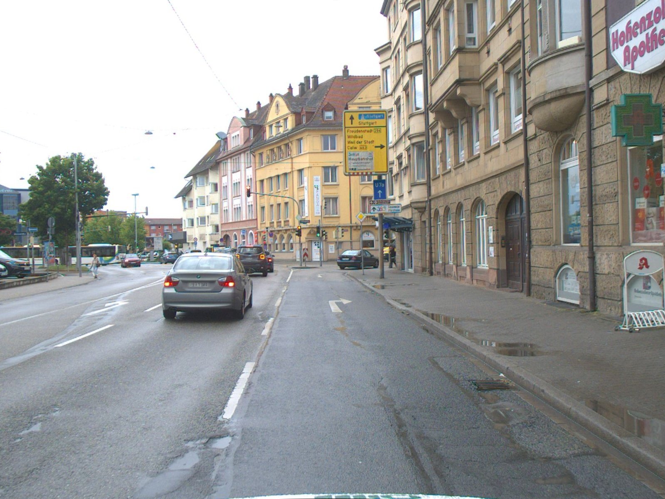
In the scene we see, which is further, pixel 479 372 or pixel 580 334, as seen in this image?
pixel 580 334

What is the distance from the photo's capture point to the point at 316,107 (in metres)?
75.3

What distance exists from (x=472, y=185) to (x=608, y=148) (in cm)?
1081

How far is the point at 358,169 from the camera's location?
30952 millimetres

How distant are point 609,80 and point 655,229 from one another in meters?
2.95

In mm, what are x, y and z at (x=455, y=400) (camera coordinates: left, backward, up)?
(-1282, -7024, -1504)

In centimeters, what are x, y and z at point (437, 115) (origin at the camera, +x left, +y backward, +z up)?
(-414, -2643, 501)

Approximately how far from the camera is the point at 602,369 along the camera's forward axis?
26.2ft

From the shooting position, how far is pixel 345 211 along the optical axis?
237 ft

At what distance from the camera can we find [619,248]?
42.0 feet

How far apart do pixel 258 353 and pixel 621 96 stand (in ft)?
26.8

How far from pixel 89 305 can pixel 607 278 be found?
1395 centimetres

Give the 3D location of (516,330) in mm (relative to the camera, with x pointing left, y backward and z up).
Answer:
(-3237, -11791, -1350)

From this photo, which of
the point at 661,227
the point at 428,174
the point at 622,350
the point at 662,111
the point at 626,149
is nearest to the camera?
the point at 622,350

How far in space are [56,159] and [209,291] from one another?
180 feet

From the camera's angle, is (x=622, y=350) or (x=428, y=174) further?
(x=428, y=174)

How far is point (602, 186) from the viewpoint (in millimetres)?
13517

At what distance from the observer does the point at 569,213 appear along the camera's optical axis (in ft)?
52.6

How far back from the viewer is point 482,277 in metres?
23.0

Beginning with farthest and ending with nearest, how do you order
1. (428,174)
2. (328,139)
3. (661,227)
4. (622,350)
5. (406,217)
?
(328,139), (406,217), (428,174), (661,227), (622,350)

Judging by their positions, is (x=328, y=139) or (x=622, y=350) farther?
(x=328, y=139)

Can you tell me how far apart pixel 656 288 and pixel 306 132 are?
62583 millimetres

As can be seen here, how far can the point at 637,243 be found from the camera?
1252 centimetres
